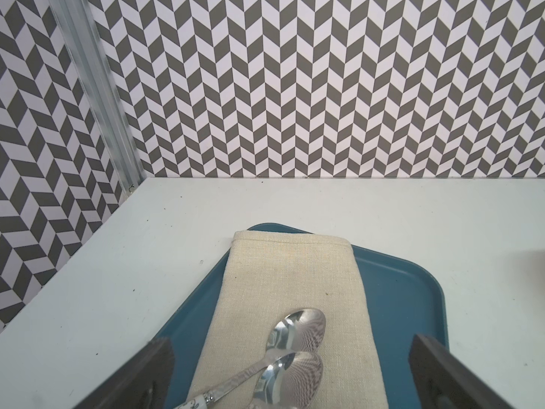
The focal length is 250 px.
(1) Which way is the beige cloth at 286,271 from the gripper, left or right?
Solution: right
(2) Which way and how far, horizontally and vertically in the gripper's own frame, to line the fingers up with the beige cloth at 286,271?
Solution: 1.4 cm to the right and 9.5 cm down
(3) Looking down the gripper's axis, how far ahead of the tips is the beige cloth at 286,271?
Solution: approximately 13.7 cm
